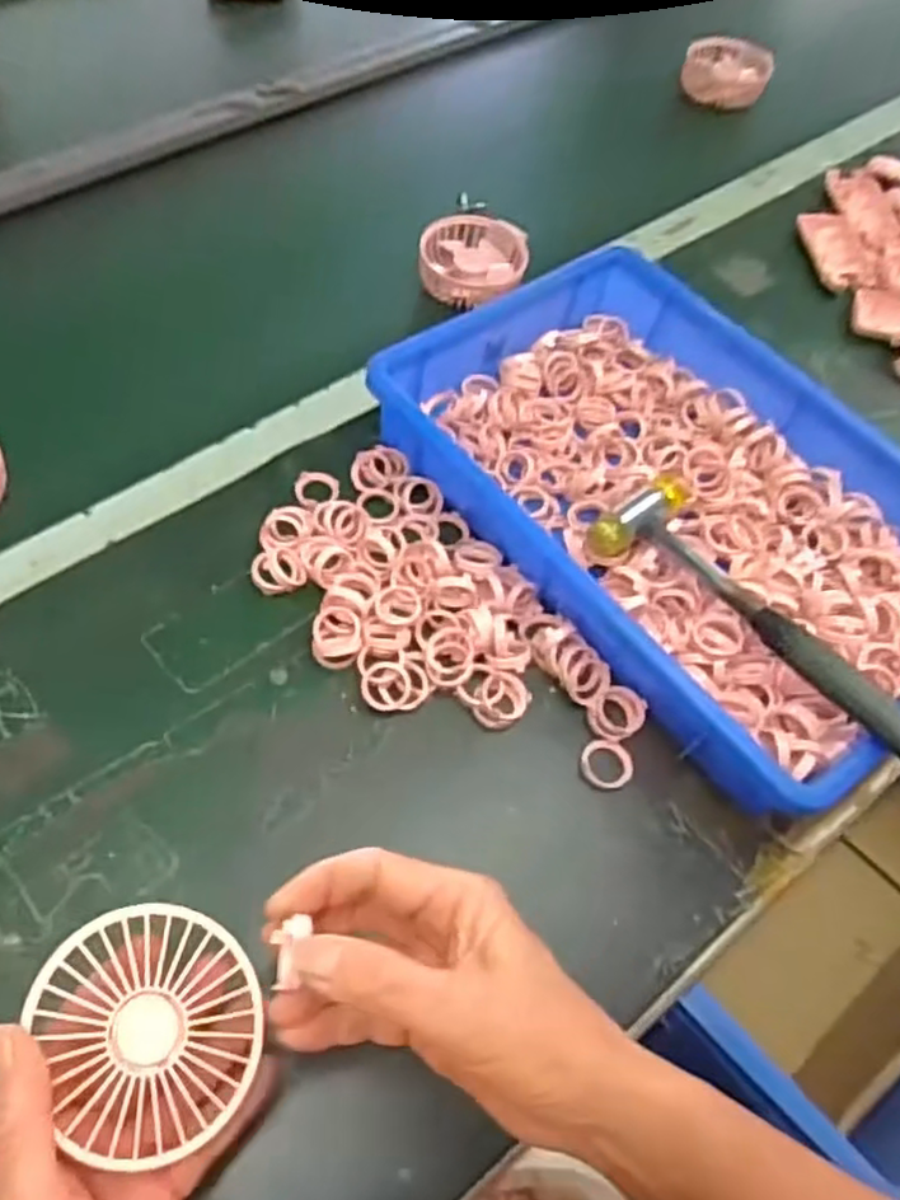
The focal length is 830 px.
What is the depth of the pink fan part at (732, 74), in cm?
90.7
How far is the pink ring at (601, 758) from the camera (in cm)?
47.1
